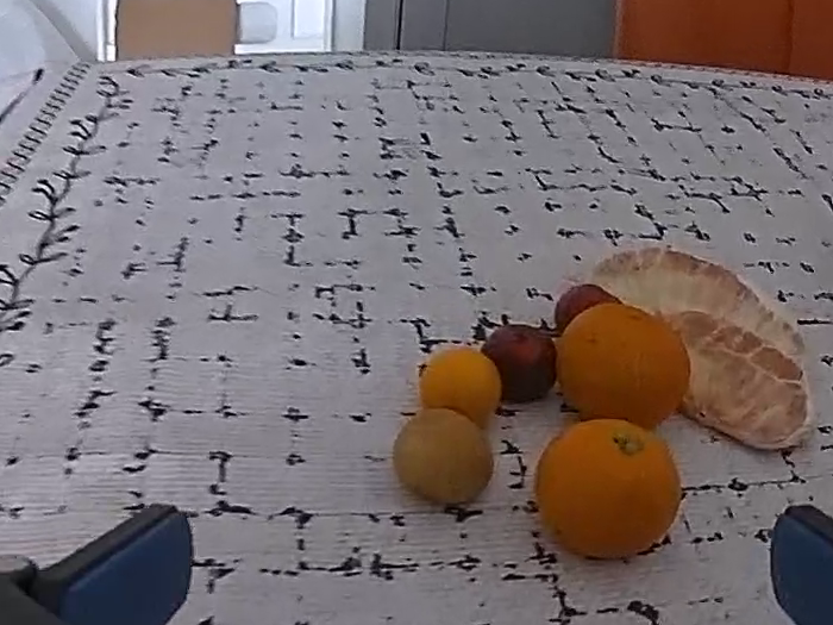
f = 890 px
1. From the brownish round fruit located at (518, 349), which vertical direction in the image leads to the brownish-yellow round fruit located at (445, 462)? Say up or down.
down
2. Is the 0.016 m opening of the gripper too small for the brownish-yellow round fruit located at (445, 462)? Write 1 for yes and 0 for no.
1
